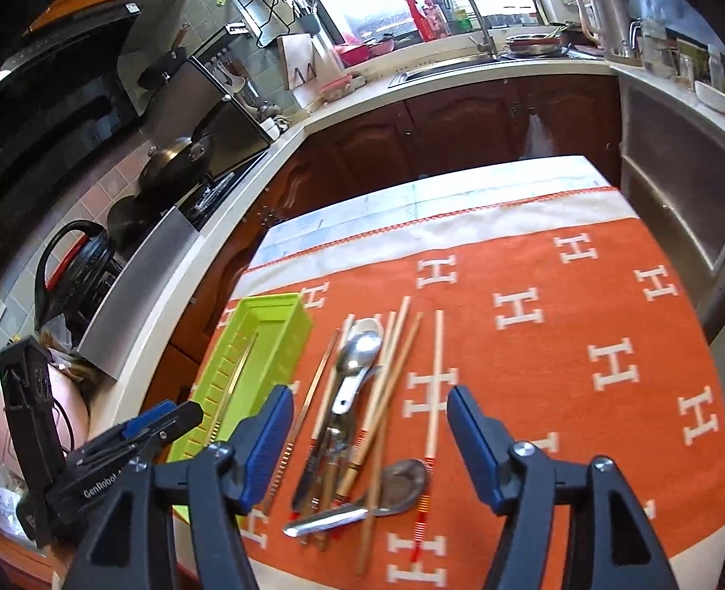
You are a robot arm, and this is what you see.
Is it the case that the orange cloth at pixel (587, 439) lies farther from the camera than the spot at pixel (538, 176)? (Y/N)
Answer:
N
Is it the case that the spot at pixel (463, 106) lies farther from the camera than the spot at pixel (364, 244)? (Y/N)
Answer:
Y
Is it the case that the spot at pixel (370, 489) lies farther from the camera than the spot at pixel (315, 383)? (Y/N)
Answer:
N
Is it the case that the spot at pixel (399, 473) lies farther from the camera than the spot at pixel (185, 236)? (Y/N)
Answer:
N
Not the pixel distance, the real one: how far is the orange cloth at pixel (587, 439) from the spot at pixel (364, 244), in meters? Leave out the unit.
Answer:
0.375
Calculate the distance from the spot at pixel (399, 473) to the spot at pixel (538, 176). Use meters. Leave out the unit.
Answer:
0.457
